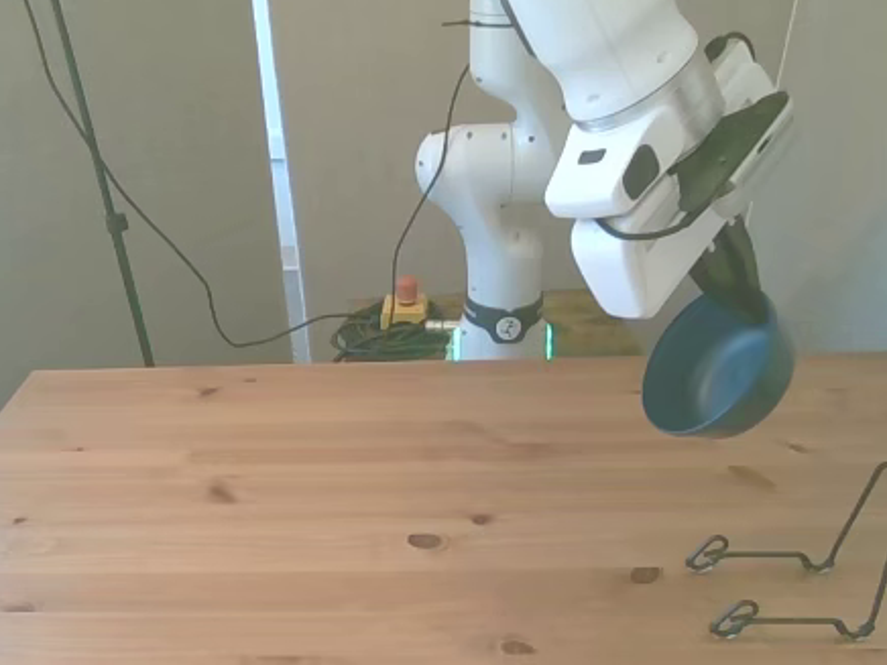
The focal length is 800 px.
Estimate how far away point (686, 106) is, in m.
0.482
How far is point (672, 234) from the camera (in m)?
0.531
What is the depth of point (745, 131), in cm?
55.0
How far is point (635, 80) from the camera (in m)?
0.472
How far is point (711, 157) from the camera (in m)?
0.540
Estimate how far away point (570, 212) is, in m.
0.512
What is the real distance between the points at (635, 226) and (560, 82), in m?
0.101
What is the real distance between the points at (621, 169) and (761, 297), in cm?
19.4
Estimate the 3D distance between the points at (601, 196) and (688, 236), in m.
0.090
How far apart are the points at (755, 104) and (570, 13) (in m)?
0.183
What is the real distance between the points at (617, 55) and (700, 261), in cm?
16.7
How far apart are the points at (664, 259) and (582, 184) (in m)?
0.078
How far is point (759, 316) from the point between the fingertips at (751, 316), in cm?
1.2
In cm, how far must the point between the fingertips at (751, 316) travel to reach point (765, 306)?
1.4
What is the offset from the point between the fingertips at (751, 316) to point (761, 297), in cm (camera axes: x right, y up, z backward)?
0.1, 1.2, 1.5
